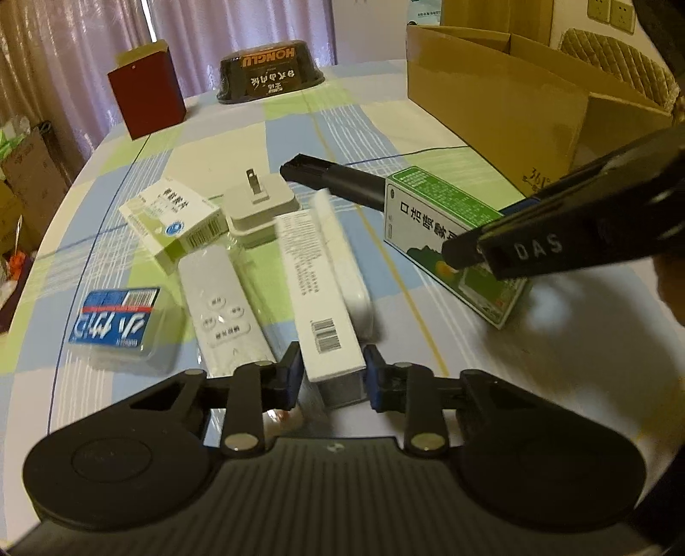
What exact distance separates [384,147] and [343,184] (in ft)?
0.333

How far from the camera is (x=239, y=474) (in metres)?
0.050

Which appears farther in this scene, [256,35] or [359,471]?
[256,35]

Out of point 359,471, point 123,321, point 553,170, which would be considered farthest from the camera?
point 553,170

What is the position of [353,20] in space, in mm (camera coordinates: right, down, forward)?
(68, -959, 929)

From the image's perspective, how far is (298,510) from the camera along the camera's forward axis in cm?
4.2

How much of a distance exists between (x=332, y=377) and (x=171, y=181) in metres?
0.281

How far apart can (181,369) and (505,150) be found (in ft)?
1.136

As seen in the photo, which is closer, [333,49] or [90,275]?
[90,275]

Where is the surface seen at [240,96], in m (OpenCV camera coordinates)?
(-0.171, -0.320, 0.495)

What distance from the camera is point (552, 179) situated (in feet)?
0.737

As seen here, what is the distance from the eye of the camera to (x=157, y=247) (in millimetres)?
230

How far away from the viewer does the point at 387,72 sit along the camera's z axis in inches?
22.42

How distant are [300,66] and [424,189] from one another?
0.460 m

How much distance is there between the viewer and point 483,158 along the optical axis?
12.77 inches

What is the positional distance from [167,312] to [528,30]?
1.104m

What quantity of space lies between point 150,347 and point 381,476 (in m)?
0.169

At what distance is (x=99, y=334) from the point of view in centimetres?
16.7

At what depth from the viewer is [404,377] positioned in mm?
104

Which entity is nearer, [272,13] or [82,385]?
[82,385]

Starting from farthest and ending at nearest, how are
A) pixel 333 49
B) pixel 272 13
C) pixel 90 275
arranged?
pixel 333 49
pixel 272 13
pixel 90 275

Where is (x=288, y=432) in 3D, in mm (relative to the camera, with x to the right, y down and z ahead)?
(-25, 85, 156)

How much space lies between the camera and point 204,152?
1.263 ft
